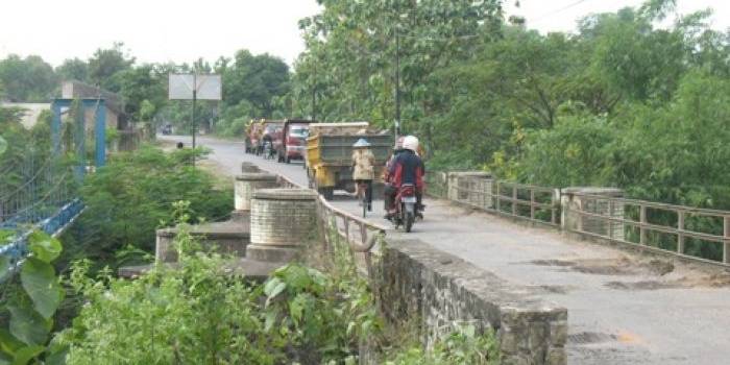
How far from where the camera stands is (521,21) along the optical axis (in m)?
39.1

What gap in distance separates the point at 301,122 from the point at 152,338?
39097mm

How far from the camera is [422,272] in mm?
8930

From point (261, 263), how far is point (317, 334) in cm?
820

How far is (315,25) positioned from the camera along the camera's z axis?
49531 millimetres

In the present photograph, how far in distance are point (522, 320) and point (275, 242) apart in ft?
45.2

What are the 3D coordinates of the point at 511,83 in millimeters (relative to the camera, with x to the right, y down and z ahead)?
(4835, -3252, 36219)

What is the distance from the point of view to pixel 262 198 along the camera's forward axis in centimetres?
2033

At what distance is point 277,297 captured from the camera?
1190cm

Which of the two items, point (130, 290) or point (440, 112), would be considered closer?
point (130, 290)

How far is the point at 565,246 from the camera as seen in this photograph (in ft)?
59.1

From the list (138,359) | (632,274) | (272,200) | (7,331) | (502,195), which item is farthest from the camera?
(502,195)

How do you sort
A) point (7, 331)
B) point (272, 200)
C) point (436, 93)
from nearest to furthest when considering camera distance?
1. point (7, 331)
2. point (272, 200)
3. point (436, 93)

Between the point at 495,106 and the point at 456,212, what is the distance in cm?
1143

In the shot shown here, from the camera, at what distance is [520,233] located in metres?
20.9

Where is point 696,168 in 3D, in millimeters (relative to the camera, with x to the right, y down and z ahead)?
(7344, -312, 24344)

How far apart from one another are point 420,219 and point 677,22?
12.4 m

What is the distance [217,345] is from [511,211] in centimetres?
1442

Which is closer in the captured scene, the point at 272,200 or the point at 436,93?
the point at 272,200

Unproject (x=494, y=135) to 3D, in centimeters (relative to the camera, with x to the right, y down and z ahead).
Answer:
(460, -168, 3888)

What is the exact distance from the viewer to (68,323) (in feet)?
68.0

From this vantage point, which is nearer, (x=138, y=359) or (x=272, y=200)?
(x=138, y=359)

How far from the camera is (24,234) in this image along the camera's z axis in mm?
7652
